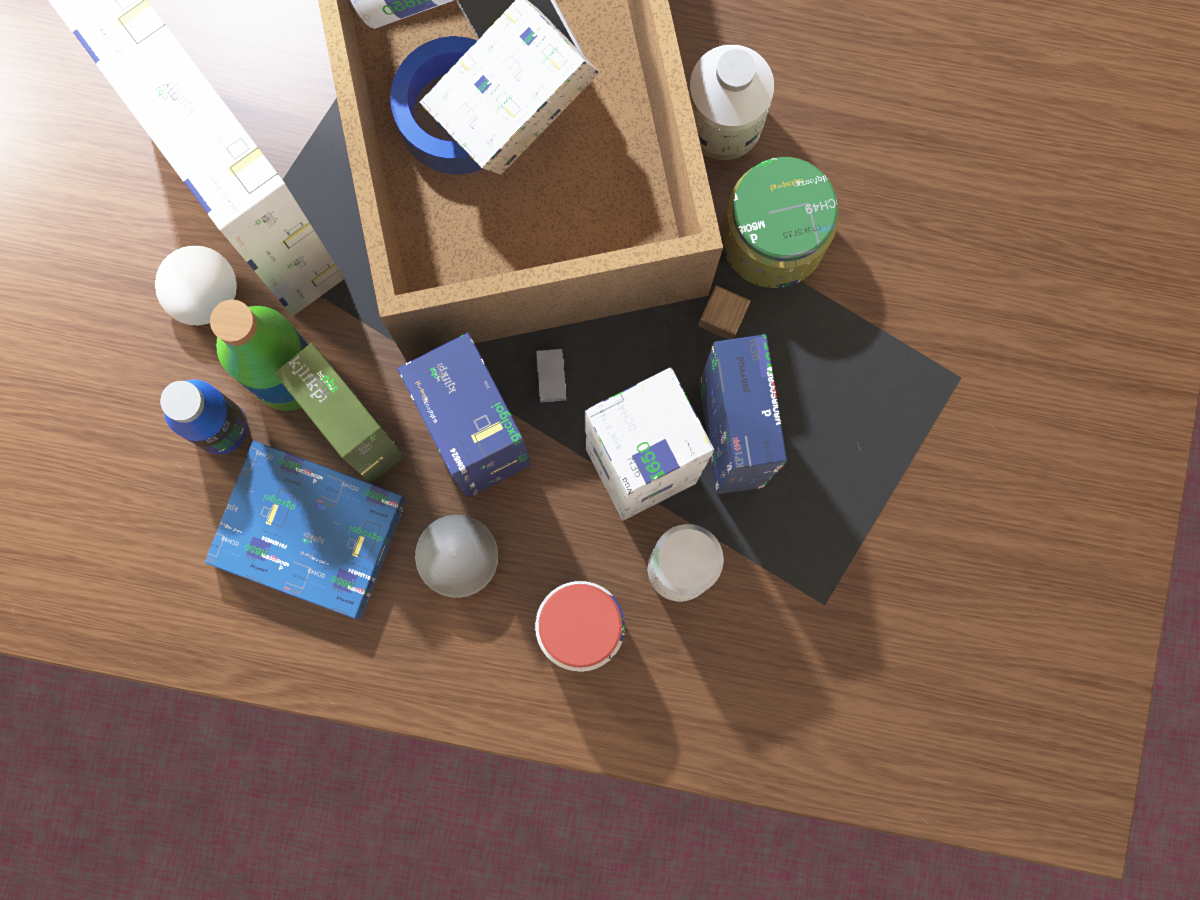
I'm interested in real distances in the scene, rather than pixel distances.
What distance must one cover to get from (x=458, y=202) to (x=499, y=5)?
170mm

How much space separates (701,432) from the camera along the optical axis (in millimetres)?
1242

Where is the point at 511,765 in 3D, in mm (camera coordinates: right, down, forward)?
(-115, 409, 2286)

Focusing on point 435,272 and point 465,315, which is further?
point 435,272

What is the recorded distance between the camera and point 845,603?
57.16 inches

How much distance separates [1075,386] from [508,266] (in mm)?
485

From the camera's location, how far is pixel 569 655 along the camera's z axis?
133.0cm

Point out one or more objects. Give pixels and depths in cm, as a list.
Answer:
- box [742, 414]: 128.2 cm

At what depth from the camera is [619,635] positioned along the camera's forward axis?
133.3 centimetres

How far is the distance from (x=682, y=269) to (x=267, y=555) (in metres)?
0.403

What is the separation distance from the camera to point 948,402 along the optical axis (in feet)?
4.833

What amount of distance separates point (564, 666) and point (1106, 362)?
1.729 feet

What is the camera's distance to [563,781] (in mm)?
2283

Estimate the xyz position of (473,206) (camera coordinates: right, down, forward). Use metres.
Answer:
(-0.107, -0.205, 1.489)

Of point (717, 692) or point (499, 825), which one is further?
point (499, 825)

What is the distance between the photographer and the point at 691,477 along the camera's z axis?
137.6cm

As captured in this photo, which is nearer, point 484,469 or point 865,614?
point 484,469

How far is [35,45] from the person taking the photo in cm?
150.8
